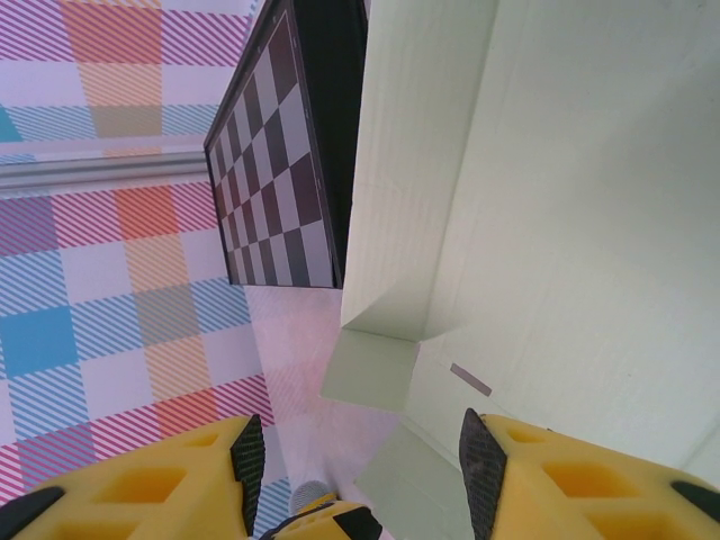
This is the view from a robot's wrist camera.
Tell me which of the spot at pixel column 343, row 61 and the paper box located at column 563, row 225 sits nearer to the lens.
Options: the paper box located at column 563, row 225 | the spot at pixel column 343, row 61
the paper box located at column 563, row 225

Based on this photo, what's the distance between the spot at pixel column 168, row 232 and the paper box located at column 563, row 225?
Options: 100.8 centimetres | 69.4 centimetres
69.4 centimetres

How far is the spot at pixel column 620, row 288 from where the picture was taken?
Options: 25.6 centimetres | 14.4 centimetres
14.4 centimetres

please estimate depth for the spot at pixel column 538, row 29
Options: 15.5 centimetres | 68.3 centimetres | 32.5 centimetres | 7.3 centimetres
15.5 centimetres

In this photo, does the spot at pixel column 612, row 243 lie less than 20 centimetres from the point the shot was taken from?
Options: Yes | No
Yes

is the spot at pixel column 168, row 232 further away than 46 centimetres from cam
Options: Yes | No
Yes

